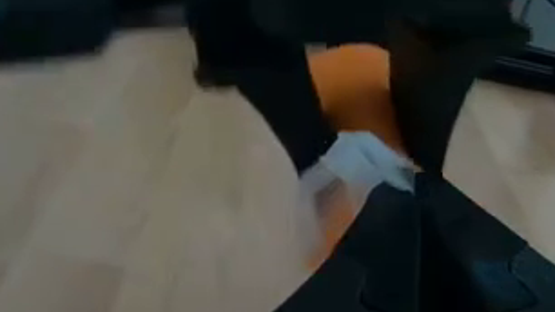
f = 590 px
Quick one: depth of the point at (523, 136)? A rough figure will do.

449 mm.

Quick one: depth of the point at (225, 305)? A rough figure will do.

259 mm.

Quick one: depth of the point at (49, 184)? A rough figure will do.

304 mm.

Quick one: depth of the point at (28, 193)? A rough figure will do.

296 mm.

Quick one: depth of the point at (223, 180)? A rough figure will do.

331 mm.

Quick one: depth of the point at (374, 80)? A rough figure will do.

168 mm.

What distance separates the point at (427, 155) from the camera? A rough figure will do.

169 mm.

